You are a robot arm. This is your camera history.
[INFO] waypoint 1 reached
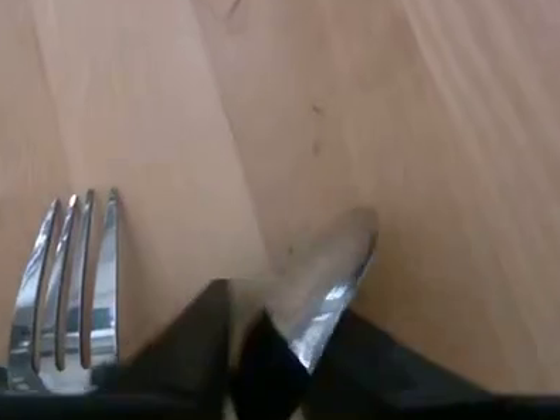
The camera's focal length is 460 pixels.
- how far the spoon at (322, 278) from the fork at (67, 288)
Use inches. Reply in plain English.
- From the spoon at (322, 278) to the fork at (67, 288) it is 2.2 inches.
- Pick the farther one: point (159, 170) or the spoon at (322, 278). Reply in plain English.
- Given point (159, 170) and the spoon at (322, 278), the farther one from the lens is point (159, 170).
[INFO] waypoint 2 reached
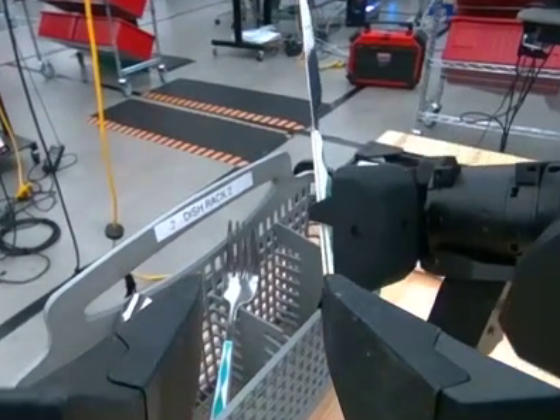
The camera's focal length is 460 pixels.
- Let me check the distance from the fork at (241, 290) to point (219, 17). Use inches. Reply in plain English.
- The distance of the fork at (241, 290) from point (219, 17) is about 192.2 inches.
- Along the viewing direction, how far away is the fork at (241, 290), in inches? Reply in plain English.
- The camera is separated from the fork at (241, 290) by 14.0 inches.
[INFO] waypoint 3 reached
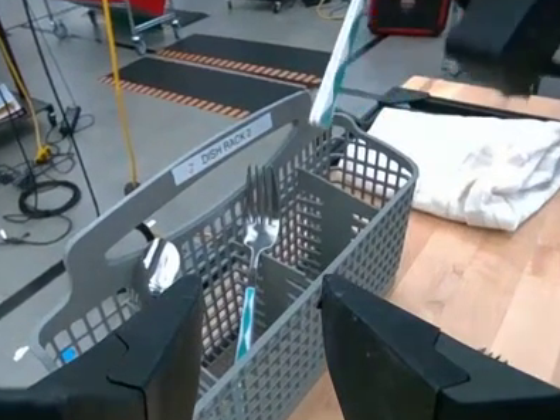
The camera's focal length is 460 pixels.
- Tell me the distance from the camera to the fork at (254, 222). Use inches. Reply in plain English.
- The estimated depth of the fork at (254, 222) from the camera is 14.0 inches.
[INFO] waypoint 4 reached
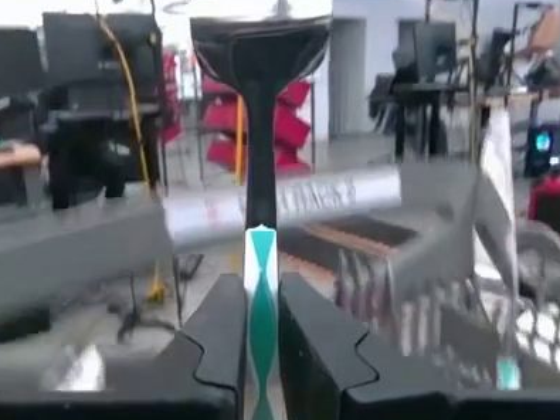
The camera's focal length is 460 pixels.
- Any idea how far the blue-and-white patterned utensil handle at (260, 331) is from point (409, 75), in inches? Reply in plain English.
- The Euclidean distance from the blue-and-white patterned utensil handle at (260, 331) to point (409, 75) measures 152.0 inches.
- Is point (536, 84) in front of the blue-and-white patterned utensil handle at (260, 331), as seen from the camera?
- No.
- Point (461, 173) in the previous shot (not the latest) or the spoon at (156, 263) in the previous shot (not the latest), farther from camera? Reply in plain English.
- Ranking point (461, 173) in the previous shot (not the latest) and the spoon at (156, 263) in the previous shot (not the latest) by depth, the farther comes out as point (461, 173) in the previous shot (not the latest).
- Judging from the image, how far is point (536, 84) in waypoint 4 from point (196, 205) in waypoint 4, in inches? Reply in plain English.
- Going straight from point (536, 84) in waypoint 4 to point (196, 205) in waypoint 4 covers 198.0 inches.
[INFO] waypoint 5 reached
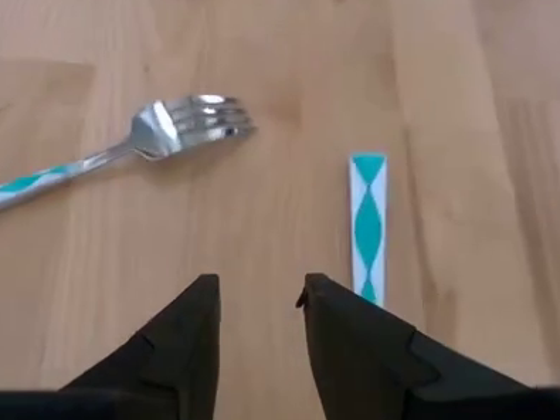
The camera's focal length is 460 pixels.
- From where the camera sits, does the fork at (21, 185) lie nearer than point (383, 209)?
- Yes.
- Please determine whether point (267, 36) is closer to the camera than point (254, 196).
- No.
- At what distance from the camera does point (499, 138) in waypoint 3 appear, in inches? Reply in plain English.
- Relative to the camera, point (499, 138) in waypoint 3 sits at a depth of 25.7 inches.
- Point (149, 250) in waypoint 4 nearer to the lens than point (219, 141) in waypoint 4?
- Yes.
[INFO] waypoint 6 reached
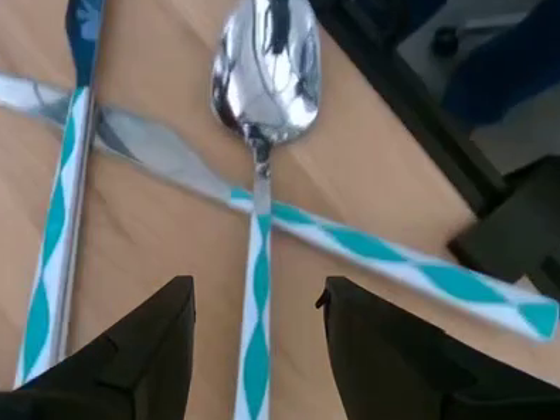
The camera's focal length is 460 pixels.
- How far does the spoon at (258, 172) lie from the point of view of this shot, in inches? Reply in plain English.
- The distance between the camera and the spoon at (258, 172) comes out to 6.7 inches.
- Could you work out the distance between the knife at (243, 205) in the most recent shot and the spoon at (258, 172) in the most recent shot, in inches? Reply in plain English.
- The distance separating the knife at (243, 205) in the most recent shot and the spoon at (258, 172) in the most recent shot is roughly 0.5 inches.
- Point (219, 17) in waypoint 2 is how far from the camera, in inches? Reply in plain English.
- Point (219, 17) in waypoint 2 sits 186.7 inches from the camera.
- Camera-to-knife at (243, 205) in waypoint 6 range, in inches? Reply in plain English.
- The camera is separated from the knife at (243, 205) in waypoint 6 by 6.6 inches.
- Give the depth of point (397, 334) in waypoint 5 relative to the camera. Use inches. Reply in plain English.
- From where the picture was taken, point (397, 334) in waypoint 5 is about 3.0 inches away.
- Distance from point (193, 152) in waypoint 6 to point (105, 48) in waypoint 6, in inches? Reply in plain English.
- In the real scene, point (105, 48) in waypoint 6 and point (193, 152) in waypoint 6 are separated by 2.2 inches, point to point.
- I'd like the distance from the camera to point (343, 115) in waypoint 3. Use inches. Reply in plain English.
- The distance between the lens and point (343, 115) in waypoint 3 is 16.8 inches.
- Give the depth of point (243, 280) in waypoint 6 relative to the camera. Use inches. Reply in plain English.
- From where the picture was taken, point (243, 280) in waypoint 6 is about 6.5 inches away.
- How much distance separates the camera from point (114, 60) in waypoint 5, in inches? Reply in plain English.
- The depth of point (114, 60) in waypoint 5 is 7.9 inches.
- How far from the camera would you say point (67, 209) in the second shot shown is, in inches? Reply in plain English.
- Point (67, 209) in the second shot shown sits 84.0 inches from the camera.
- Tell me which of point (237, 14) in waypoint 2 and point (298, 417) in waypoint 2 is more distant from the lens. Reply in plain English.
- Ranking point (237, 14) in waypoint 2 and point (298, 417) in waypoint 2 by depth, the farther comes out as point (237, 14) in waypoint 2.
